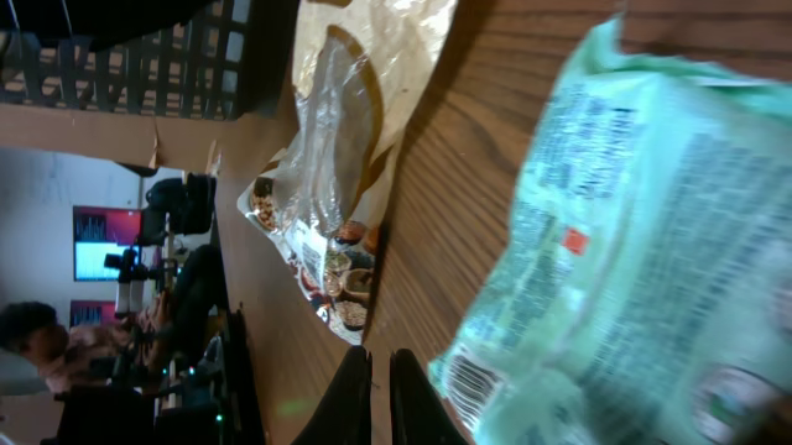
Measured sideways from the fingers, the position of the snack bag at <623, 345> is 0.046 meters right.
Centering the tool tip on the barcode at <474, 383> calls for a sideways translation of 0.024 meters right.
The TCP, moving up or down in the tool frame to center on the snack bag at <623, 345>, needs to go 0.015 meters up.
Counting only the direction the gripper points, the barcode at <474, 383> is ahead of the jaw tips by 0.014 meters.
